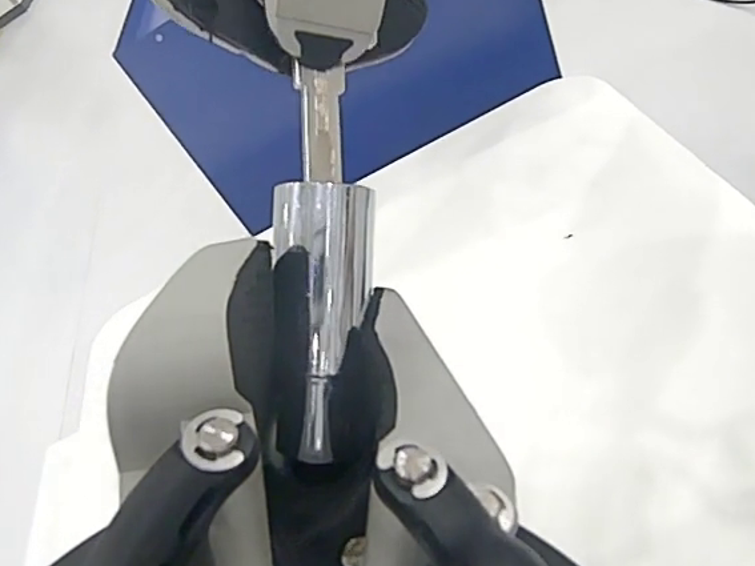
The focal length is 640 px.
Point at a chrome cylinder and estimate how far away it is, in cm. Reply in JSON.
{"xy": [318, 217], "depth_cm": 12.0}
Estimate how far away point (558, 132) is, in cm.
57.7
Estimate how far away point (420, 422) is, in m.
0.098
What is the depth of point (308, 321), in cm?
11.3
